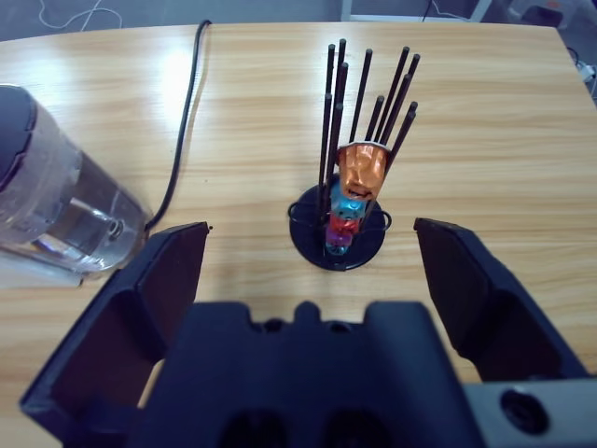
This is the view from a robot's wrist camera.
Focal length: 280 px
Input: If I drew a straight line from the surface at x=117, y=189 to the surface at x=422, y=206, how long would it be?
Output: 33.1 cm
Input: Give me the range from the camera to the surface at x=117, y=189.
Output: Somewhere near 26.8 cm.
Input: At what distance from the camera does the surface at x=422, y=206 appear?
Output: Close to 33.6 cm.
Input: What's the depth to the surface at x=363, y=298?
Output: Close to 29.7 cm.
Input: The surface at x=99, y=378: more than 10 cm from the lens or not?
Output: no
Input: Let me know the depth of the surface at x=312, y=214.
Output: That's 32.0 cm.
